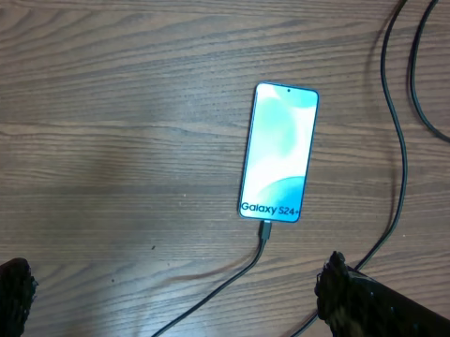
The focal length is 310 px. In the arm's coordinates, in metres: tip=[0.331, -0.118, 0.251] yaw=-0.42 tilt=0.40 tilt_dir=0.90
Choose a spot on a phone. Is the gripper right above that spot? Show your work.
Phone: at (286, 104)
Spot straight below the gripper: (156, 183)
Gap right in the picture ≈ 0.148 m
Gap up in the picture ≈ 0.092 m
Picture right, in the arm's axes = (cos(yaw), sin(yaw)) = (cos(-0.42), sin(-0.42)) = (0.913, -0.408)
Picture up, in the arm's axes = (-sin(yaw), cos(yaw)) = (0.408, 0.913)
Move = gap right × picture right + gap up × picture up = 0.148 × (0.913, -0.408) + 0.092 × (0.408, 0.913) = (0.173, 0.024) m
Goal = tip + move = (0.331, -0.118) + (0.173, 0.024) = (0.504, -0.094) m
Distance to move = √(0.173² + 0.024²) = 0.175 m
Lined up (within 0.02 m)? 0.175 ≥ 0.02, so no
